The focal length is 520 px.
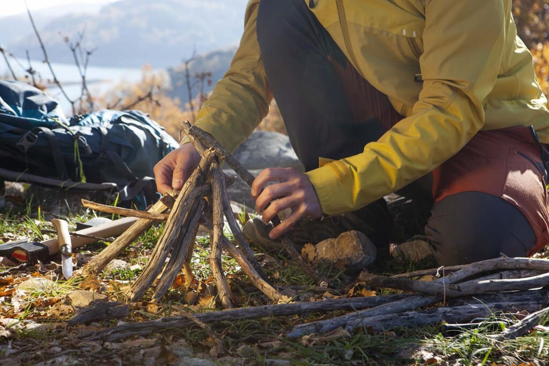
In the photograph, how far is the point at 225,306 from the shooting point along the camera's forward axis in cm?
193

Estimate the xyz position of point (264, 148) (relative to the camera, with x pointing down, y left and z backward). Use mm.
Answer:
(-415, 126, -6324)

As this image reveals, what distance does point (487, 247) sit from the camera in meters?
2.14

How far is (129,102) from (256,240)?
686 centimetres

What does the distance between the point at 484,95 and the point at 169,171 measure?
1.39 metres

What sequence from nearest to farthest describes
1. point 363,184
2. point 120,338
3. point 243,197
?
point 120,338 < point 363,184 < point 243,197

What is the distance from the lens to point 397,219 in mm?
2977

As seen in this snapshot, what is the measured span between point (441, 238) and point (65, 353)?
5.02 ft

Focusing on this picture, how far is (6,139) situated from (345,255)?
245cm

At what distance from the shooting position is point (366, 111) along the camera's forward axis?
8.52ft

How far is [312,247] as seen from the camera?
254cm

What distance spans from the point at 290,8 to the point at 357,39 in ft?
1.44

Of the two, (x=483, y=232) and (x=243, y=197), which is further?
(x=243, y=197)

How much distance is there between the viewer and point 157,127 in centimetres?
421

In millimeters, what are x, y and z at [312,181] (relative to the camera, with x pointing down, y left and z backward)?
(-4, -147, -2039)

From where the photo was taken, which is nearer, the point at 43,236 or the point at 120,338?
the point at 120,338

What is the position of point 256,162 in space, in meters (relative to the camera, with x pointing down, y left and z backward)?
(-0.24, 0.21, -6.08)

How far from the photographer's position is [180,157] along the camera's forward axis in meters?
2.36

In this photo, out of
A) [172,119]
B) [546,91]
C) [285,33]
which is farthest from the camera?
[172,119]

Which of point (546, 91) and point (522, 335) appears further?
point (546, 91)

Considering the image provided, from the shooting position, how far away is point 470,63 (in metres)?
2.01

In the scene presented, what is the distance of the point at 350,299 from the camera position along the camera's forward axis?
6.07ft

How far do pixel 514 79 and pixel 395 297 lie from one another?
1112 millimetres
